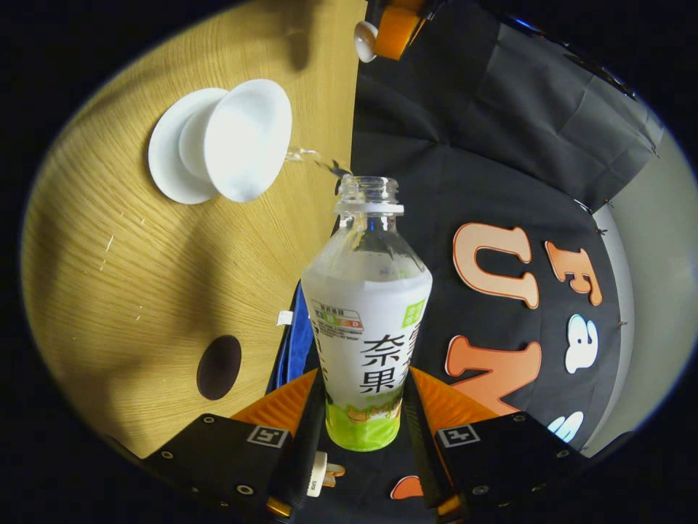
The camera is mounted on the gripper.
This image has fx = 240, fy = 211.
### Would you say pixel (340, 418) or pixel (499, 290) is farther from the camera?
The farther one is pixel (499, 290).

### Looking at this photo, what's the depth of pixel (534, 228)?
It's about 653 mm away.

### Tell me the distance from the viewpoint to pixel (256, 418).
75 mm.

